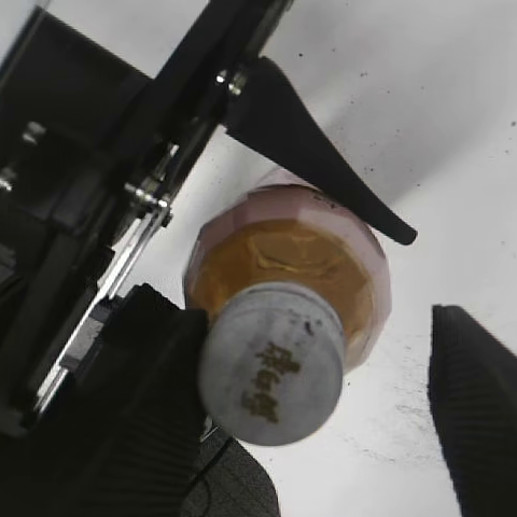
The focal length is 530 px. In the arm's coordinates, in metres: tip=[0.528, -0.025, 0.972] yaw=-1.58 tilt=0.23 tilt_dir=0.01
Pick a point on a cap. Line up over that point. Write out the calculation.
Cap: at (273, 373)
Where the gripper would land: (322, 349)
Offset right in the picture: about -0.010 m
Offset up in the picture: about 0.002 m
Picture right, in the arm's axes = (cos(yaw), sin(yaw)) = (cos(-1.58), sin(-1.58)) = (-0.009, -1.000)
Picture up, in the arm's axes = (-sin(yaw), cos(yaw)) = (1.000, -0.009)
Move = offset right * picture right + offset up * picture up = -0.010 * (-0.009, -1.000) + 0.002 * (1.000, -0.009) = (0.002, 0.010) m
Goal = tip + move = (0.528, -0.025) + (0.002, 0.010) = (0.530, -0.015) m
Length of the move = sqrt(0.002^2 + 0.010^2) = 0.010 m
Lined up already (within 0.02 m)? 0.010 < 0.02, so yes
